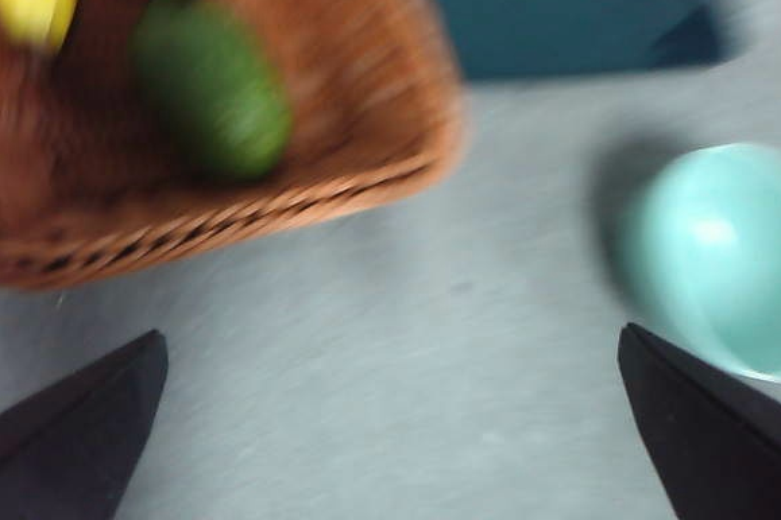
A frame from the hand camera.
- narrower than 0.02 meters, the avocado?
Options: No | Yes
- No
- Estimate how far from the lens the avocado is.
Options: 0.47 meters | 0.23 meters
- 0.23 meters
